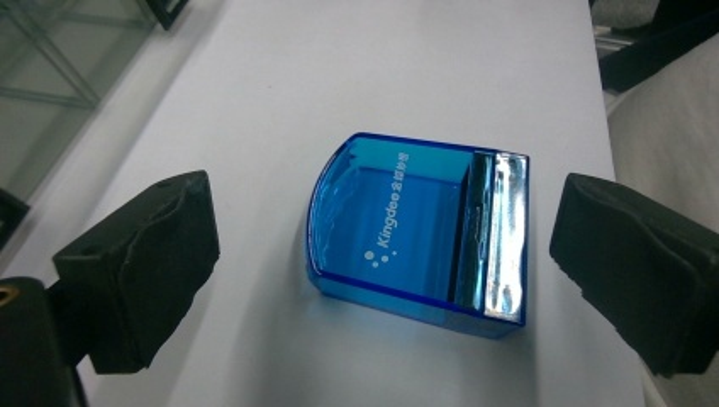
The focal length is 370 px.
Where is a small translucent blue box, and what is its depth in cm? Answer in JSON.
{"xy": [416, 248], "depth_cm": 11.3}
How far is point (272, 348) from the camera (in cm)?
10.2
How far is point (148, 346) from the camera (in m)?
0.06
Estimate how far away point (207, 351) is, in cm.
10.1
